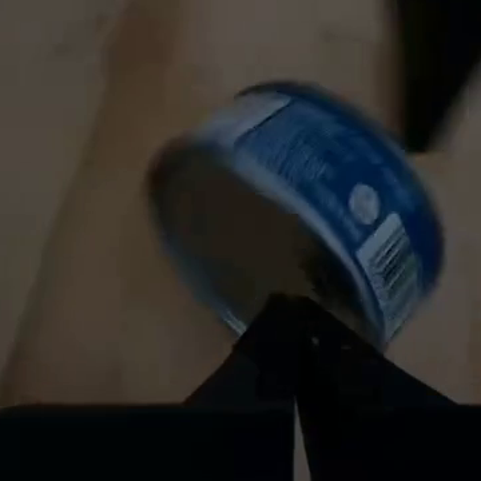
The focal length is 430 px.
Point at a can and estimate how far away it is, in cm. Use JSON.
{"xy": [295, 213], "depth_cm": 9.2}
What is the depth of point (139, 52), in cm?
18.2
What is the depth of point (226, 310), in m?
0.14
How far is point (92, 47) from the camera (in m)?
0.17
